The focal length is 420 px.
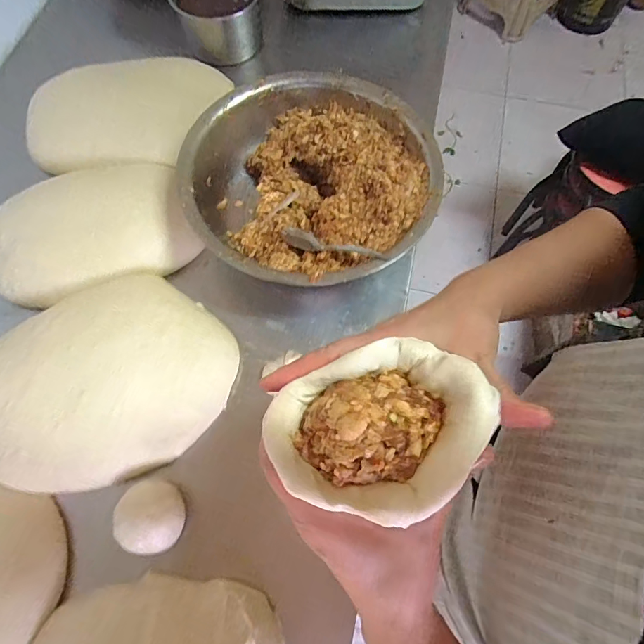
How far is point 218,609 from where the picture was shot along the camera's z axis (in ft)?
1.428

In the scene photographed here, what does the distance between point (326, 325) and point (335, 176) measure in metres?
0.223

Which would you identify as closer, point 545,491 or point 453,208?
point 545,491

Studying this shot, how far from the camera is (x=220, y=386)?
0.543 meters

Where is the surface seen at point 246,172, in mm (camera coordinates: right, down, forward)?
(-124, -245, 682)

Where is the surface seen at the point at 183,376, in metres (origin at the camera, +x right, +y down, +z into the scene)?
(-0.178, 0.070, 0.533)

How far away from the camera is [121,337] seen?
0.526m

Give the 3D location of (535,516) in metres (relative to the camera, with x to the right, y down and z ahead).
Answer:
(0.119, 0.108, 0.231)

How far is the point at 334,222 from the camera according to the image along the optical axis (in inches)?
22.87

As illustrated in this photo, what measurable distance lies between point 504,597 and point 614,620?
66 mm

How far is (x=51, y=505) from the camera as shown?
0.507 meters

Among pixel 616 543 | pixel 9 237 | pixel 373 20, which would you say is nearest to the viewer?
pixel 616 543

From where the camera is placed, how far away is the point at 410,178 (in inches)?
22.69

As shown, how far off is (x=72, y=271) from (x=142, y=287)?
10.3 cm

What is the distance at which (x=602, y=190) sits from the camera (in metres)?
1.244

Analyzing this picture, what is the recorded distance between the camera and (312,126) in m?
0.616

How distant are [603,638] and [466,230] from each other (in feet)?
5.833

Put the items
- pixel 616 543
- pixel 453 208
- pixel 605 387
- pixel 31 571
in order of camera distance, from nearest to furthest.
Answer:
pixel 616 543
pixel 605 387
pixel 31 571
pixel 453 208

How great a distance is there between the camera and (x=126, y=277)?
574 mm

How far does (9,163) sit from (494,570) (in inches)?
37.96

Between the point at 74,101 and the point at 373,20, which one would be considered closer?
the point at 74,101

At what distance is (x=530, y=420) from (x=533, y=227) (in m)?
1.382

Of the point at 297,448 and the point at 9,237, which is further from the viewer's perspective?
the point at 9,237
